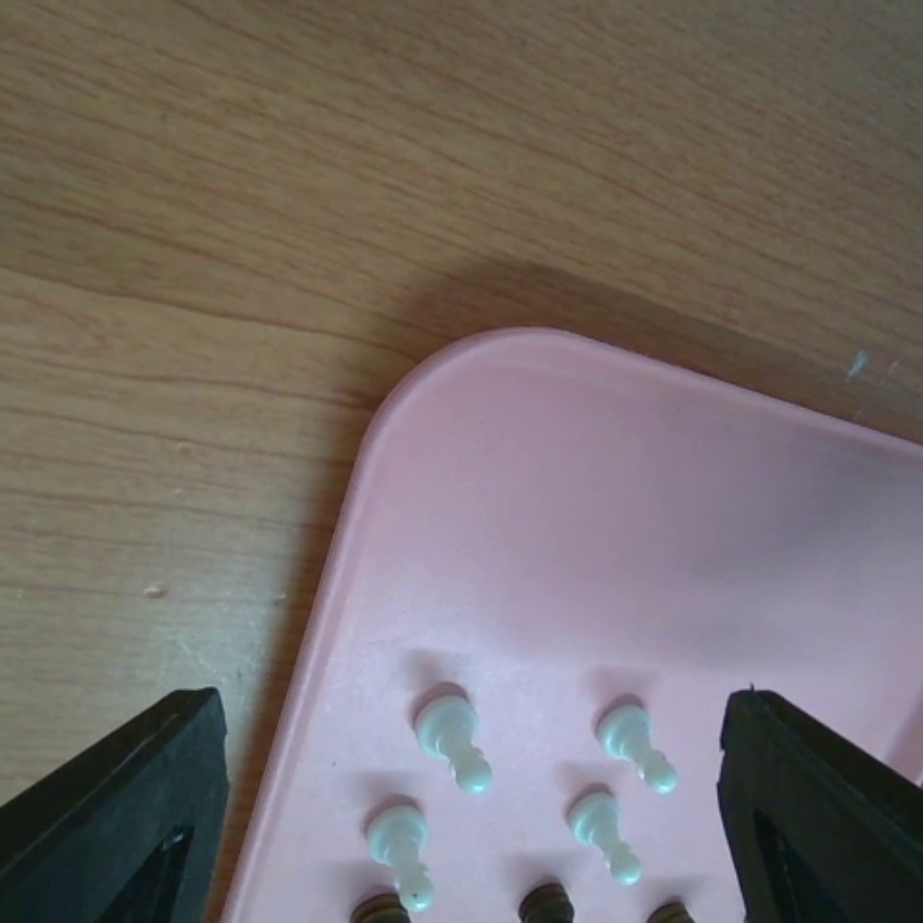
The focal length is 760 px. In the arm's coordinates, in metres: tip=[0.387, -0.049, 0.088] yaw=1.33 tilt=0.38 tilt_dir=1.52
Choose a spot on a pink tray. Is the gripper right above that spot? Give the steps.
Pink tray: at (585, 523)
Where the gripper would land: (360, 532)
Offset right in the image ≈ 0.055 m
Offset up in the image ≈ -0.011 m
Image right, in the arm's axes = (cos(yaw), sin(yaw)) = (cos(1.33), sin(1.33)) = (0.238, 0.971)
Image up, in the arm's axes = (-sin(yaw), cos(yaw)) = (-0.971, 0.238)
Move = offset right · image right + offset up · image up = 0.055 · (0.238, 0.971) + (-0.011) · (-0.971, 0.238) = (0.024, 0.051) m
New position = tip + move = (0.387, -0.049) + (0.024, 0.051) = (0.411, 0.002) m
Distance to move = √(0.024² + 0.051²) = 0.056 m
Lined up (within 0.02 m)? 0.056 ≥ 0.02, so no
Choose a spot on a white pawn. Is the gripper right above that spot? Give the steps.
White pawn: at (623, 731)
Where the gripper would land: (360, 532)
Offset right in the image ≈ 0.068 m
Offset up in the image ≈ -0.072 m
Image right, in the arm's axes = (cos(yaw), sin(yaw)) = (cos(1.33), sin(1.33)) = (0.238, 0.971)
Image up, in the arm's axes = (-sin(yaw), cos(yaw)) = (-0.971, 0.238)
Move = offset right · image right + offset up · image up = 0.068 · (0.238, 0.971) + (-0.072) · (-0.971, 0.238) = (0.086, 0.049) m
New position = tip + move = (0.387, -0.049) + (0.086, 0.049) = (0.473, 0.000) m
Distance to move = √(0.086² + 0.049²) = 0.099 m
Lined up (within 0.02 m)? 0.099 ≥ 0.02, so no
